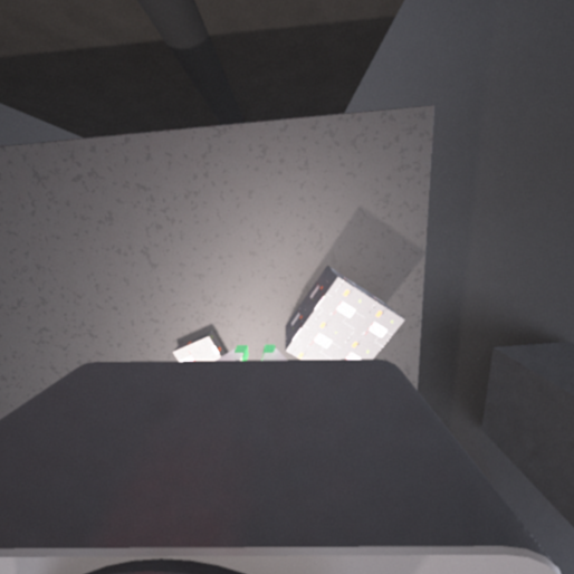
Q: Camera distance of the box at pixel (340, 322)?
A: 325 mm.
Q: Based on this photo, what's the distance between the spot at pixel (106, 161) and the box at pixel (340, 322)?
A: 414 mm.
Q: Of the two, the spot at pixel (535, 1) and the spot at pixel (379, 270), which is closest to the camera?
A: The spot at pixel (379, 270).
